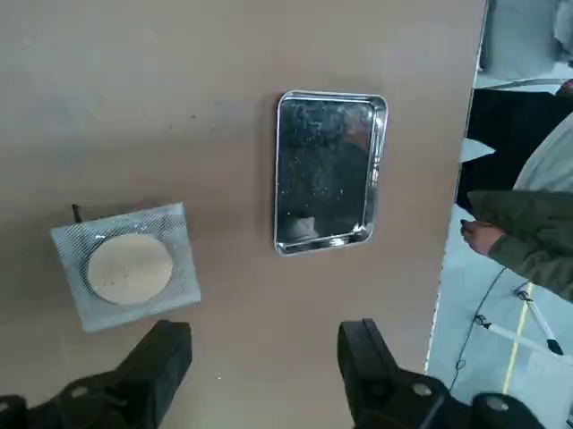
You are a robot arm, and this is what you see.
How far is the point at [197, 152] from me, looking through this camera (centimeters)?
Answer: 48.6 cm
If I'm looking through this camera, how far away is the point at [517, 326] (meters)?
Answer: 2.596 m
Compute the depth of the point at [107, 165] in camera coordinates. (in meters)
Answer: 0.441 m
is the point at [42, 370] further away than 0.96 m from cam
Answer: no
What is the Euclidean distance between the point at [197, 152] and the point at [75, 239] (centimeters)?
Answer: 20.4 cm
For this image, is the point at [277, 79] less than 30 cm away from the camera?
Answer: no
